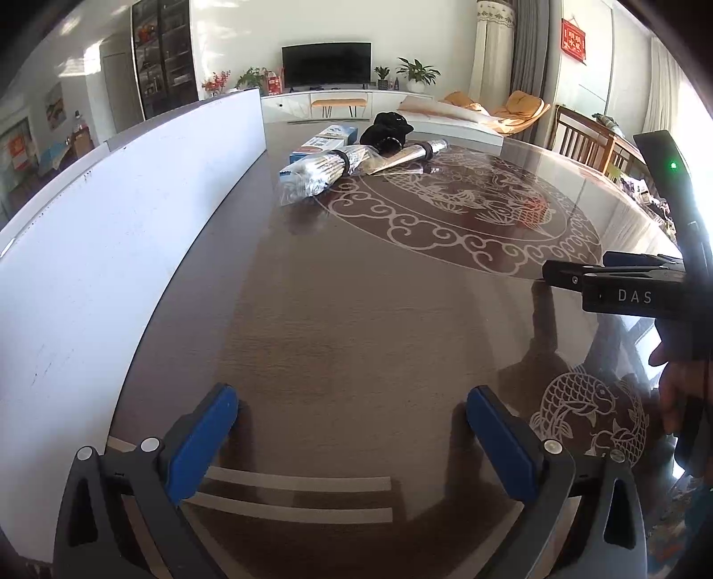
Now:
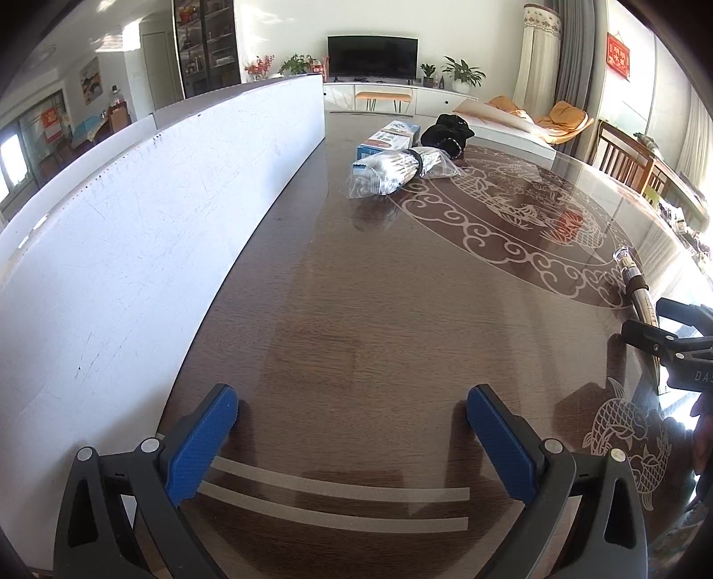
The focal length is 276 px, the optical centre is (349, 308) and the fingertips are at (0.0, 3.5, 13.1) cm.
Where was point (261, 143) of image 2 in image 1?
[193, 162]
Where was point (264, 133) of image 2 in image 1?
[197, 152]
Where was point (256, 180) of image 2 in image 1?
[188, 199]
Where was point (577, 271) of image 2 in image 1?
[518, 248]
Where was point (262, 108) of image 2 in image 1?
[196, 129]
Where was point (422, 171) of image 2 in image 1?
[350, 169]
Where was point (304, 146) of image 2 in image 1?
[241, 160]
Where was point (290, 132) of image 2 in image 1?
[225, 148]
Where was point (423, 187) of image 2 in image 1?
[353, 186]
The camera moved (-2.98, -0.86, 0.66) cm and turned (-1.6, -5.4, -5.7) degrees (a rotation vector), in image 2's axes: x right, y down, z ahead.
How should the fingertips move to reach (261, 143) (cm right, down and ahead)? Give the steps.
Match in image 1: (193, 162)
Lens distortion: too large to triangulate
Estimated depth ≈ 16.5 cm
Right of the camera ≈ -6.3 cm
Down from the camera ≈ -11.9 cm
From the fingertips = (right, down, depth) − fingertips = (-6.3, -11.9, 16.5) − (0.0, 3.5, 13.1) = (-6.3, -15.4, 3.4) cm
Between the fingers? no
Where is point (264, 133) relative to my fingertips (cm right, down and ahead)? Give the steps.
Match in image 1: (197, 152)
Lens distortion: too large to triangulate
Estimated depth ≈ 16.7 cm
Right of the camera ≈ -6.2 cm
Down from the camera ≈ -13.0 cm
From the fingertips = (right, down, depth) − fingertips = (-6.2, -13.0, 16.7) − (0.0, 3.5, 13.1) = (-6.2, -16.5, 3.6) cm
Between the fingers? no
